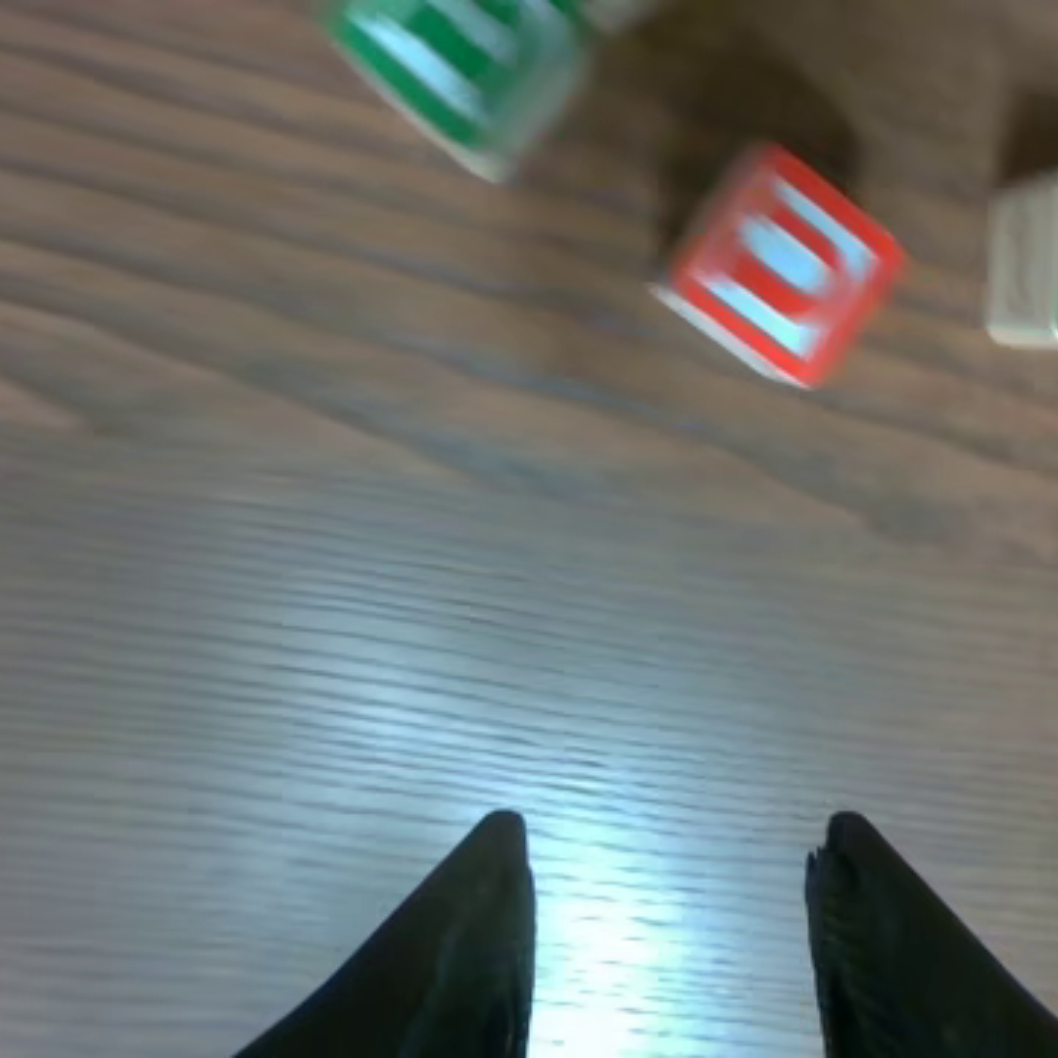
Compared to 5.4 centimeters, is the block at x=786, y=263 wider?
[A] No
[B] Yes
A

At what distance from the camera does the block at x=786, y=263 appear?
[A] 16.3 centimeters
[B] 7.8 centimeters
A

